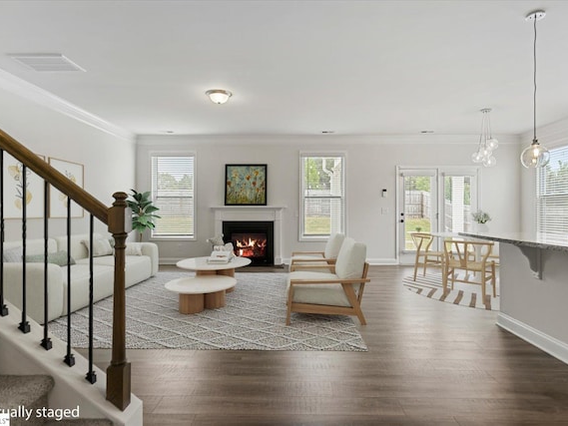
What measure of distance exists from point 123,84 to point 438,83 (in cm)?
414

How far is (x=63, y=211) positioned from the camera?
5256mm

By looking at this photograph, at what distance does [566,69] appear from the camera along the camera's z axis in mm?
3819

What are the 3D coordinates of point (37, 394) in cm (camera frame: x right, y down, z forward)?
(-113, 83, 155)

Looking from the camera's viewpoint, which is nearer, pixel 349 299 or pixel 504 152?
pixel 349 299

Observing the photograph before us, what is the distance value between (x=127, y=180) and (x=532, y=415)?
24.2 ft

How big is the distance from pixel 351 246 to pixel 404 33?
212 cm

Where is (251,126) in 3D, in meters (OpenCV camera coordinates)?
(-0.65, -1.72, 6.62)

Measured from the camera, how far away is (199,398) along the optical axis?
2209mm

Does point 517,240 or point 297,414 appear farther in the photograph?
point 517,240

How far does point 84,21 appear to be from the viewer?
9.77 ft

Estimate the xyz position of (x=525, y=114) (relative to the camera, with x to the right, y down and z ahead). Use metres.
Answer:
(4.12, -1.69, 5.62)

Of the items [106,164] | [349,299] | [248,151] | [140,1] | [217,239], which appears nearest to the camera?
[140,1]

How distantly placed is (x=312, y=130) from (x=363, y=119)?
46.9 inches

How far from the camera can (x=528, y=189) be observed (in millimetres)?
7008

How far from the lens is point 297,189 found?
7495 mm

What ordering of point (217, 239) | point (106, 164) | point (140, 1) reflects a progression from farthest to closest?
point (106, 164), point (217, 239), point (140, 1)

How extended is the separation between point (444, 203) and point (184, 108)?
18.6 ft

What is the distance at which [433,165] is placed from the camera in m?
7.33

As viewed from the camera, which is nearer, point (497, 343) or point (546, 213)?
point (497, 343)

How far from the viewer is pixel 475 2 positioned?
2.63 m

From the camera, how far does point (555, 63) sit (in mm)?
3664

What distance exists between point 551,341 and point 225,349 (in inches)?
112
